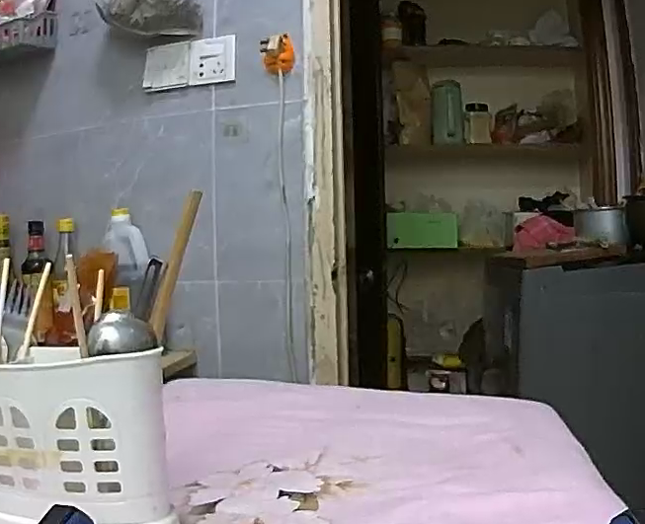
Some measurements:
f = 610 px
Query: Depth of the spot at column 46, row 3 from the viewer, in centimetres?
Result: 103.4 cm
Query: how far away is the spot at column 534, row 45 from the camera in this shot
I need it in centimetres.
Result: 206.9 cm
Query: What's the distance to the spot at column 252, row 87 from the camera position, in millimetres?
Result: 995 mm
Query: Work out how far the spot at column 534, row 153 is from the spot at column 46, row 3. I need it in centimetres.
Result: 175.3 cm
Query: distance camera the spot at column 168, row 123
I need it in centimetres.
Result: 102.4 cm
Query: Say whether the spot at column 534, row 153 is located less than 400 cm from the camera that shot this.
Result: yes
